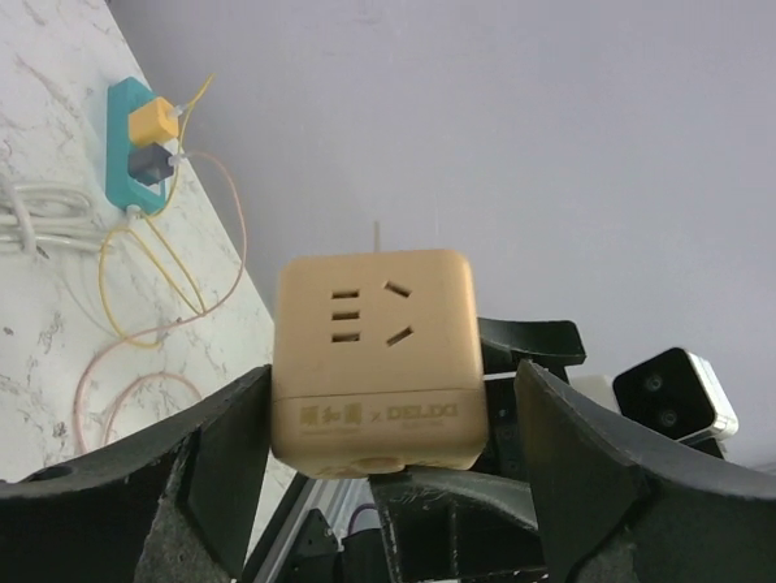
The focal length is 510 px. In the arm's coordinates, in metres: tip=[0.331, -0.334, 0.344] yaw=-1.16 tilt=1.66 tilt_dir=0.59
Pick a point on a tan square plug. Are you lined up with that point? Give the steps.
Tan square plug: at (380, 387)
Going straight down, the gripper lands: left of the image
Offset right in the image ≈ -0.014 m (as if seen from straight overhead; perspective puts the point's pixel right of the landing spot)
Offset up in the image ≈ -0.018 m
Image right, in the arm's axes = (cos(yaw), sin(yaw)) = (cos(-1.16), sin(-1.16)) = (0.399, -0.917)
Image up, in the arm's axes = (-sin(yaw), cos(yaw)) = (0.917, 0.399)
Move = offset right × image right + offset up × image up = -0.014 × (0.399, -0.917) + (-0.018) × (0.917, 0.399) = (-0.022, 0.006) m
New position = tip + move = (0.331, -0.334) + (-0.022, 0.006) = (0.309, -0.328) m
Length of the move = √((-0.022)² + 0.006²) = 0.023 m
Lined up (within 0.02 m)? 0.023 ≥ 0.02, so no
